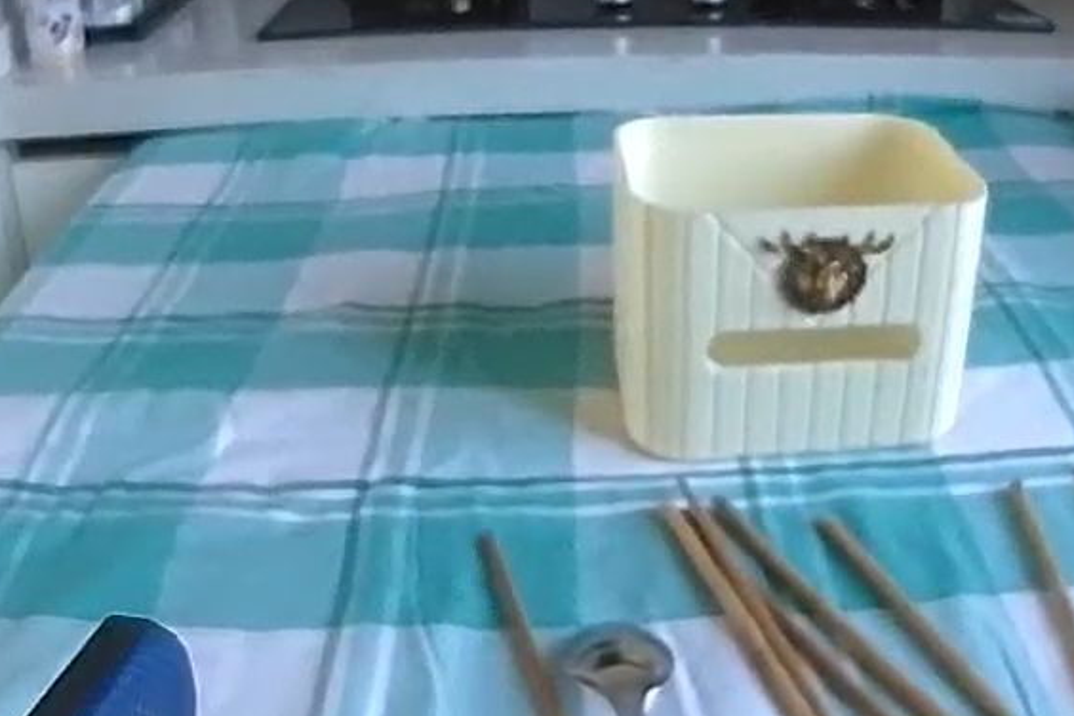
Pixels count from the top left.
To hide the cream utensil holder at x=795, y=265, which half of the photo should you cover, the left or right? right
Measured horizontally, which is nearer the left border of the photo: the wooden chopstick at x=1071, y=627 or the metal spoon at x=616, y=661? the metal spoon
To crop away whatever lies beyond the metal spoon at x=616, y=661, on the side opposite the wooden chopstick at x=1071, y=627, which edge of the image would you trim, left or right? left
